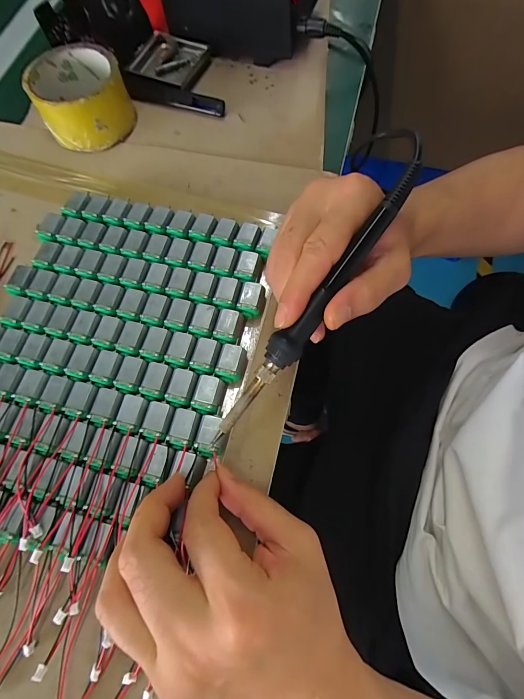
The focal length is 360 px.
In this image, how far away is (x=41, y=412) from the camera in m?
0.25

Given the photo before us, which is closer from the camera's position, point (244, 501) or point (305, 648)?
point (305, 648)

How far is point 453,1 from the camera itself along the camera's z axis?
0.65 meters

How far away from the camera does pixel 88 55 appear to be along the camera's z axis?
34.9 cm

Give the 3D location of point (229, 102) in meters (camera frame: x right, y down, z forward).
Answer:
(-0.034, -0.255, 0.376)

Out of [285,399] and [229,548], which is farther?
[285,399]

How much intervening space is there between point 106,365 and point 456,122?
100.5 cm

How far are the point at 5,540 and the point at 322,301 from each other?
244 millimetres

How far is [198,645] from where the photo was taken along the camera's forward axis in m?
0.15

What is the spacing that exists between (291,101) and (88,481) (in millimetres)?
401

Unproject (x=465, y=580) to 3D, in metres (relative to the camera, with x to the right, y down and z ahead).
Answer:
(0.164, 0.188, 0.285)

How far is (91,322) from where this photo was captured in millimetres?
271

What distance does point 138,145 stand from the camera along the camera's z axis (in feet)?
1.17

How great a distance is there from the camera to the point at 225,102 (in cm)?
37.3

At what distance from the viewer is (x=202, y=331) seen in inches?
10.51

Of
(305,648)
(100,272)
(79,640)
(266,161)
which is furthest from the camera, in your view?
(266,161)

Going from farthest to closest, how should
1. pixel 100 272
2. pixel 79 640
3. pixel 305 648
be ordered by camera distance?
pixel 100 272, pixel 79 640, pixel 305 648

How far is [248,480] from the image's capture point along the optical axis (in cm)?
24.1

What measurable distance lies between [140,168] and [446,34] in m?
0.73

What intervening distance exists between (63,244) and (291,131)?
24.3 centimetres

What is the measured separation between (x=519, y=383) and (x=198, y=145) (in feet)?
1.18

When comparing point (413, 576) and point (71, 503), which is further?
point (413, 576)

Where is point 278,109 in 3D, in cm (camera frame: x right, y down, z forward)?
(1.7, -24.6, 37.4)
